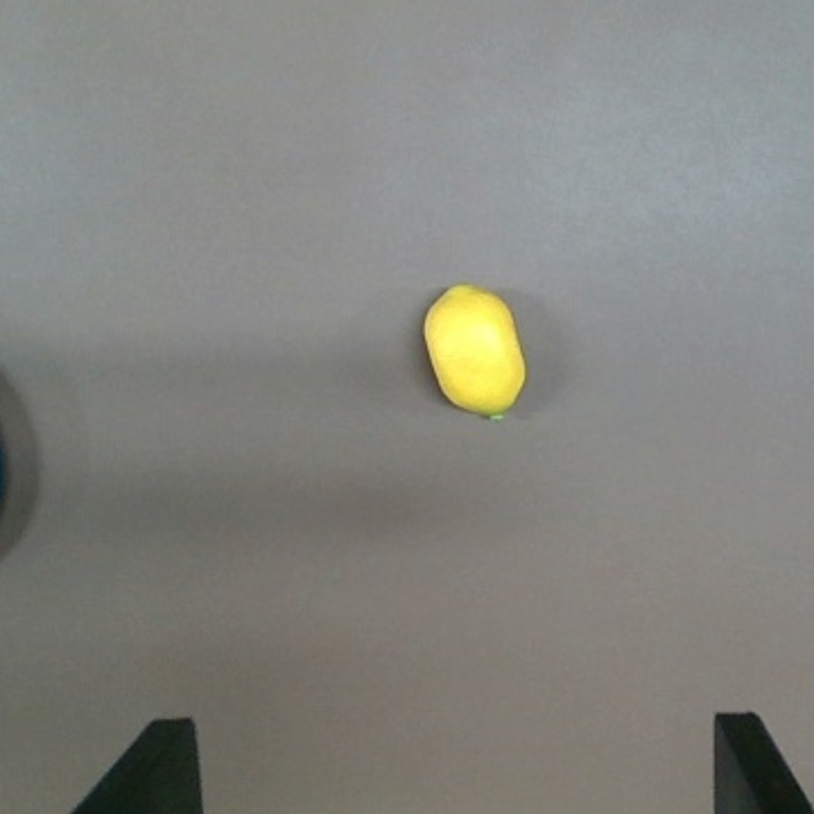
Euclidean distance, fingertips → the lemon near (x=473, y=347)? 0.409m
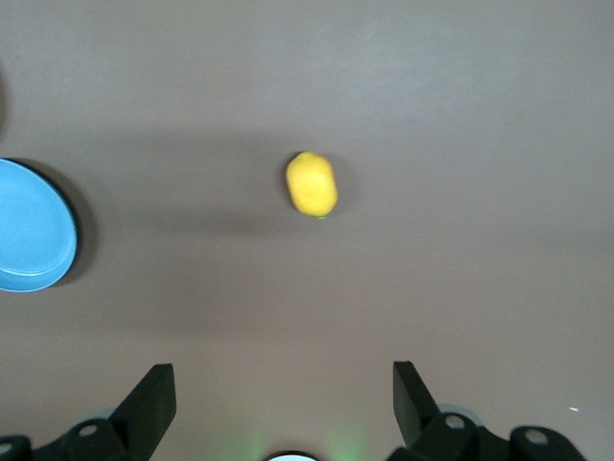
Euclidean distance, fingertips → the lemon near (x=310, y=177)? 0.331m
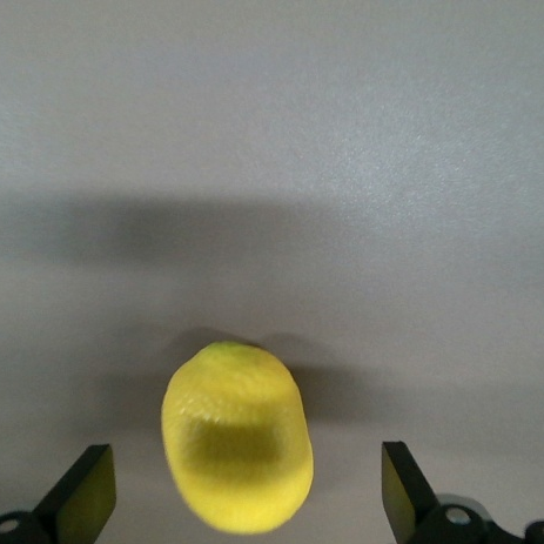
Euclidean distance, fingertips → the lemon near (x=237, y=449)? 0.020m
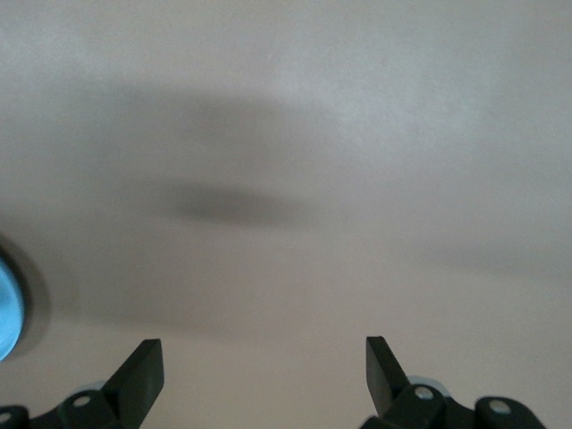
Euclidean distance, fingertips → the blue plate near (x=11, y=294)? 0.402m
